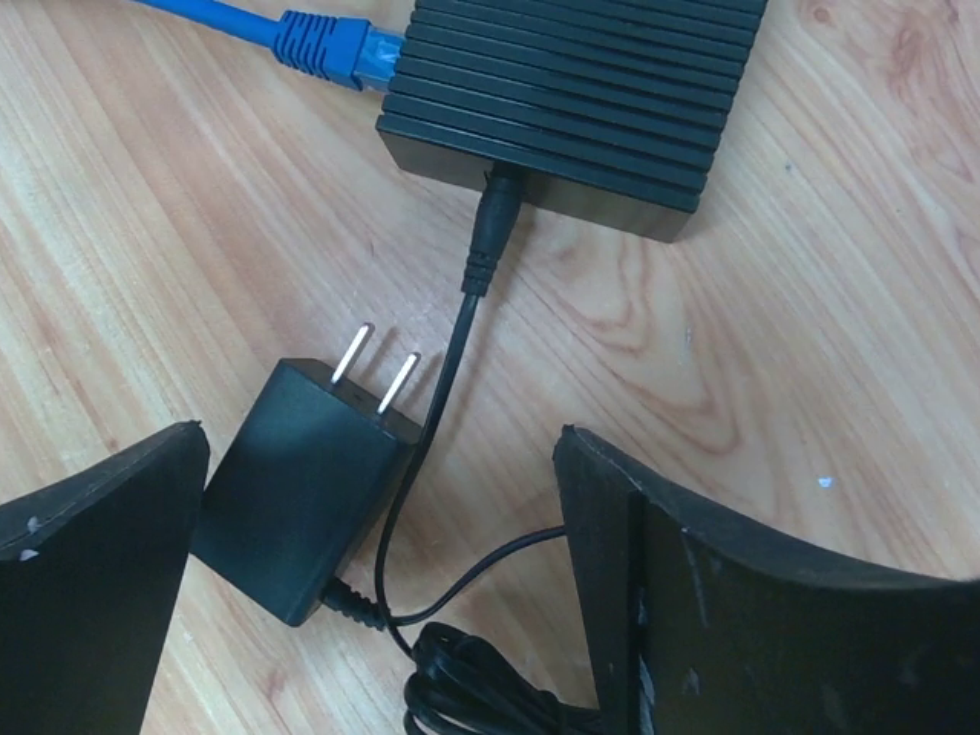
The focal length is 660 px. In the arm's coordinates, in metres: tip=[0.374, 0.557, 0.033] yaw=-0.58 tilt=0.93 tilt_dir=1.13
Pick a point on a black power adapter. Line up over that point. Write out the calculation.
Black power adapter: pixel (311, 467)
Where the gripper would land: (376, 443)
Error right in the picture ≈ -0.011 m
Error up in the picture ≈ -0.005 m
Picture right, in the arm's axes = (cos(yaw), sin(yaw)) = (cos(-0.58), sin(-0.58)) = (0.836, -0.548)
Picture up, in the arm's axes = (-sin(yaw), cos(yaw)) = (0.548, 0.836)
Move = error right × picture right + error up × picture up = -0.011 × (0.836, -0.548) + (-0.005) × (0.548, 0.836) = (-0.012, 0.002) m
Goal = tip + move = (0.374, 0.557) + (-0.012, 0.002) = (0.362, 0.559) m
Length of the move = √((-0.012)² + 0.002²) = 0.012 m
Lined up before moving (within 0.02 m)? 0.012 < 0.02, so yes
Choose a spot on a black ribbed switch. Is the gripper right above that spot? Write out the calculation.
Black ribbed switch: pixel (578, 91)
Where the gripper would land: (376, 443)
Error right in the picture ≈ 0.045 m
Error up in the picture ≈ 0.069 m
Picture right, in the arm's axes = (cos(yaw), sin(yaw)) = (cos(-0.58), sin(-0.58)) = (0.836, -0.548)
Picture up, in the arm's axes = (-sin(yaw), cos(yaw)) = (0.548, 0.836)
Move = error right × picture right + error up × picture up = 0.045 × (0.836, -0.548) + 0.069 × (0.548, 0.836) = (0.075, 0.033) m
Goal = tip + move = (0.374, 0.557) + (0.075, 0.033) = (0.449, 0.590) m
Length of the move = √(0.075² + 0.033²) = 0.082 m
Lined up (within 0.02 m)? 0.082 ≥ 0.02, so no
